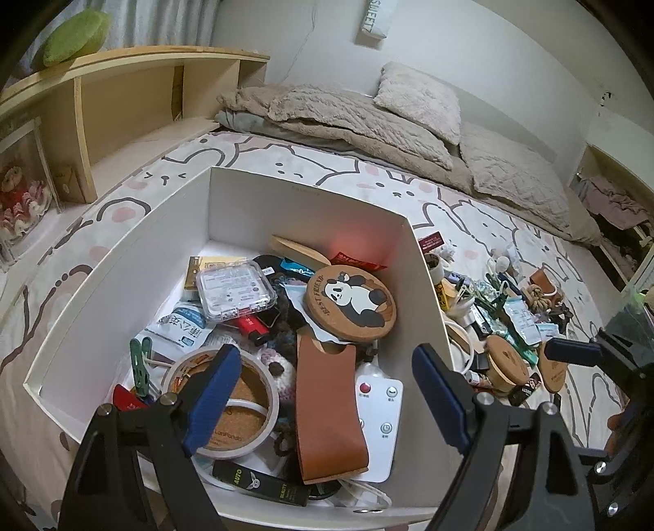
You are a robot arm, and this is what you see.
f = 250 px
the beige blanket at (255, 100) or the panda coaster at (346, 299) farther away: The beige blanket.
